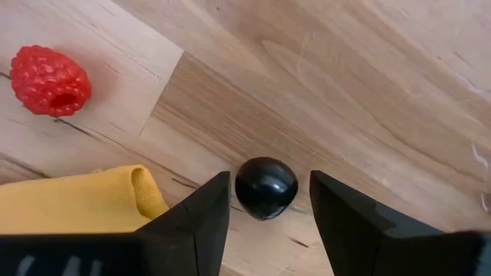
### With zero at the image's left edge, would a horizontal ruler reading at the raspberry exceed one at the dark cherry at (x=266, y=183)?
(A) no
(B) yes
A

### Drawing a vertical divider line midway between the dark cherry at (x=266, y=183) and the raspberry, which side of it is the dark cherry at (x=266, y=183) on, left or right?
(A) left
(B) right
B

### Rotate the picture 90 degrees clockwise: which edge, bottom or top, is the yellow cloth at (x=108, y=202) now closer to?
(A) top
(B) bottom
A

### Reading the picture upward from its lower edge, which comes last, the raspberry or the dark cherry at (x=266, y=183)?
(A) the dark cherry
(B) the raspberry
B

